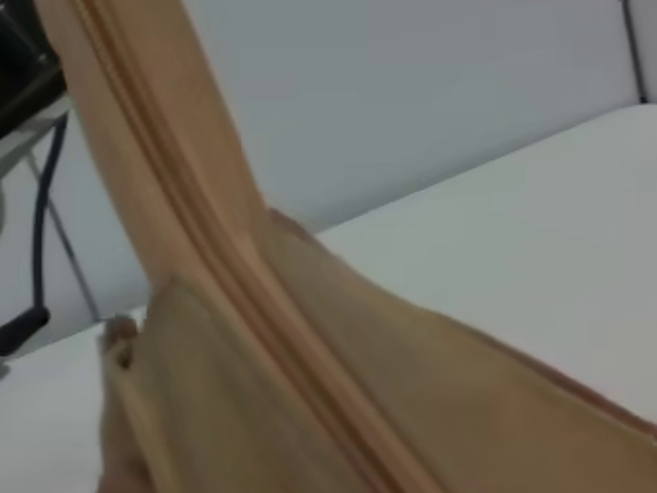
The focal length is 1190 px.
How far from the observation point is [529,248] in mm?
691

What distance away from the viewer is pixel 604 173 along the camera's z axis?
0.743 m

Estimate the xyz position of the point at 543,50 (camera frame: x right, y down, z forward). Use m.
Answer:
(0.140, -0.128, 0.787)

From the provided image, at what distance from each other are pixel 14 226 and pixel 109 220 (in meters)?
0.060

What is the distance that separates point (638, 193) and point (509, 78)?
126mm

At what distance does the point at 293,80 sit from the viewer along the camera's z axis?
29.62 inches

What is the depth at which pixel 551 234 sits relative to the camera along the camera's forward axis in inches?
27.48

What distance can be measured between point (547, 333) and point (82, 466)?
24.9 centimetres

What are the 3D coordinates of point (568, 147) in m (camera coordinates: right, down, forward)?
(0.156, -0.065, 0.788)

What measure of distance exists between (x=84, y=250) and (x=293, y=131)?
0.156 metres

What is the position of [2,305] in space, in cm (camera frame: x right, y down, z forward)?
(-20.8, 3.8, 76.1)

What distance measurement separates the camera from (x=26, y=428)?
2.227ft

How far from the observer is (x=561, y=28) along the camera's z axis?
0.784 meters

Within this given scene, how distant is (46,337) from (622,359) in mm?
372

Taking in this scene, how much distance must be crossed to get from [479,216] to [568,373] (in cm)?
17.5

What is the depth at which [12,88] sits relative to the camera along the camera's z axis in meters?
0.245

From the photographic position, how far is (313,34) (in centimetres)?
74.3

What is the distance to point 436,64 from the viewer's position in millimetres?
772
